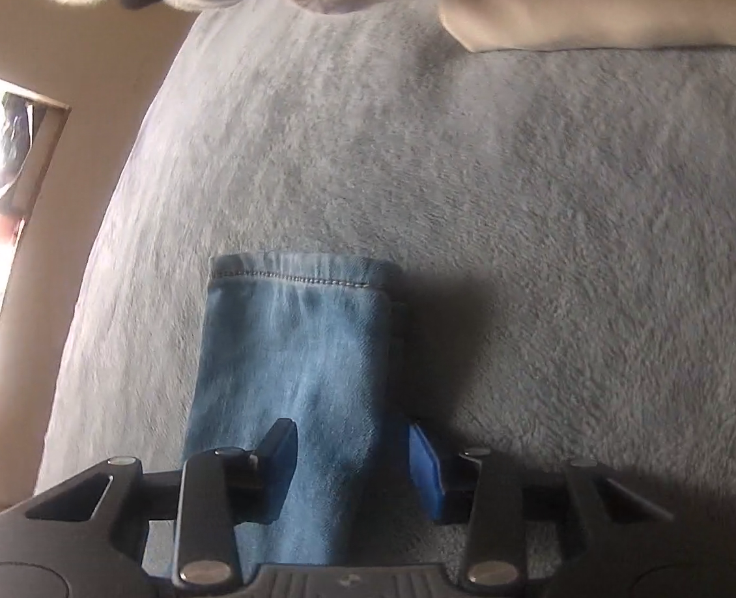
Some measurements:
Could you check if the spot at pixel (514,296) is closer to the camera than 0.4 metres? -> yes
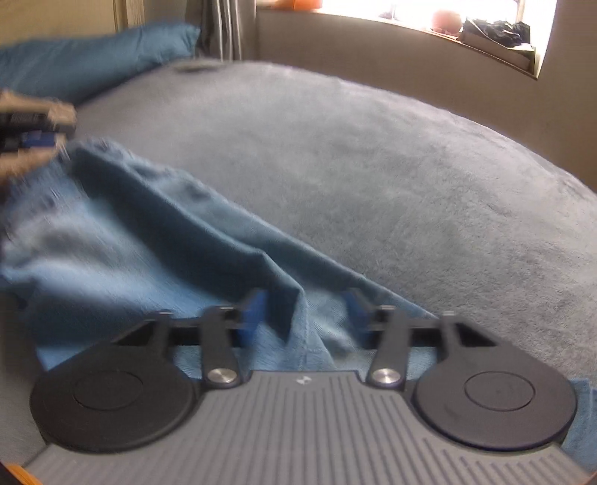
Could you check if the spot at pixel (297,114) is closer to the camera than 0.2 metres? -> no
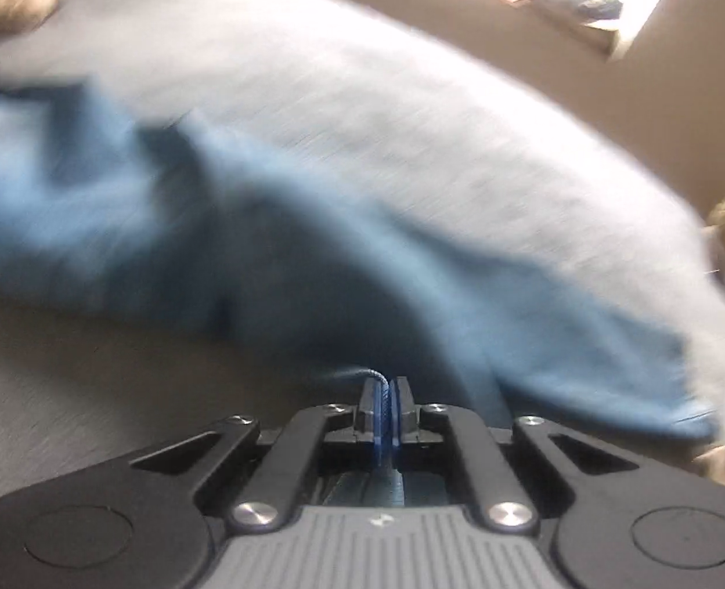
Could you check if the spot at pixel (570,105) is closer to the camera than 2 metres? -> yes
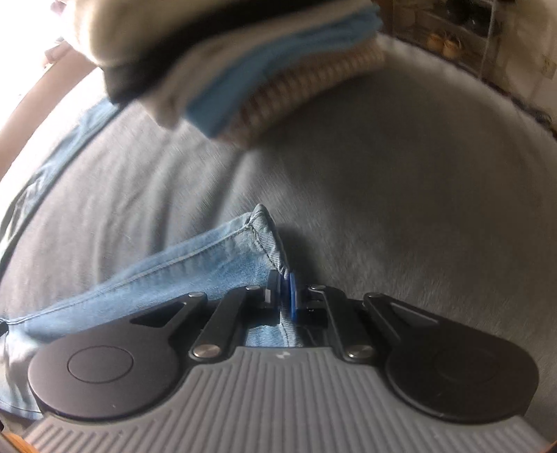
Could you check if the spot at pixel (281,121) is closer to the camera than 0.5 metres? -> yes
